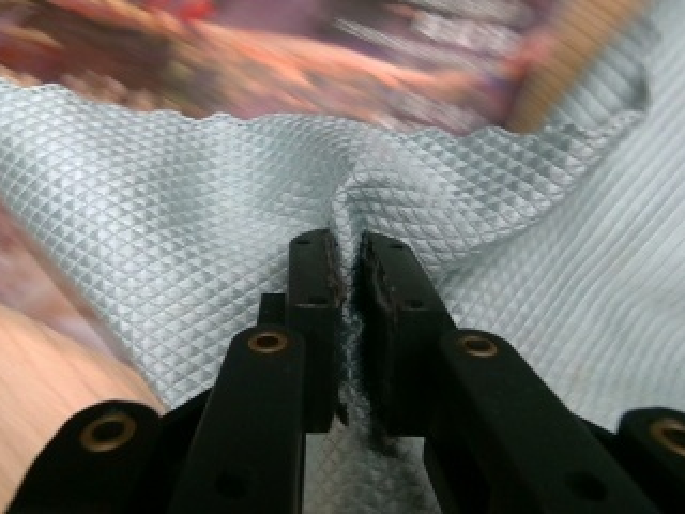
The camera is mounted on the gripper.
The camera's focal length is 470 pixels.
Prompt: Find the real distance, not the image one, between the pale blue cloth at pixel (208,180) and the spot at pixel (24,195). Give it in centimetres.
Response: 3.6 centimetres

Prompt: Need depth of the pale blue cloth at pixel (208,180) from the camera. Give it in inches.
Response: 4.0 inches

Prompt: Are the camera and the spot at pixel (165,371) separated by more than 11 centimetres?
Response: no

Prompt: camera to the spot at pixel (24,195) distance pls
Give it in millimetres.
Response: 87 millimetres

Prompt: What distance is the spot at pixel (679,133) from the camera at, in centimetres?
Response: 11.1 centimetres

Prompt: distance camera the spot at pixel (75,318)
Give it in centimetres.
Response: 11.1 centimetres

